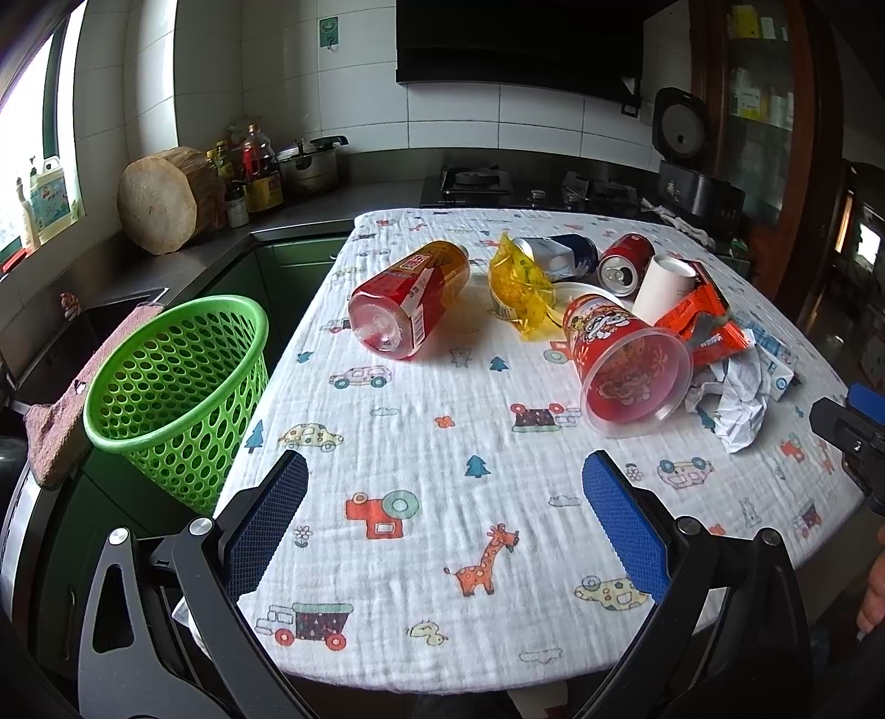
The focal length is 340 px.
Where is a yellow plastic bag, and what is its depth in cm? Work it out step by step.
Location: (520, 288)
Endpoints: (492, 307), (536, 265)
Size in pixels = √((536 - 492)² + (307 - 265)²) = 61 px
Physical size ≈ 6.3 cm
Distance = focal length × physical size / size in pixels = 340 × 6.3 / 61 = 35.1 cm
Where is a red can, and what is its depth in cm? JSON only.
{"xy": [625, 260], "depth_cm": 36.1}
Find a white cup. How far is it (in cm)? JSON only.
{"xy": [671, 278], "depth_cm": 27.4}
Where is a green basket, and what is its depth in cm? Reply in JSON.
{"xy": [173, 400], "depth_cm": 39.7}
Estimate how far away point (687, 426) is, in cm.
23.2
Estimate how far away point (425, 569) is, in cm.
16.3
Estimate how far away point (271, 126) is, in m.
0.96
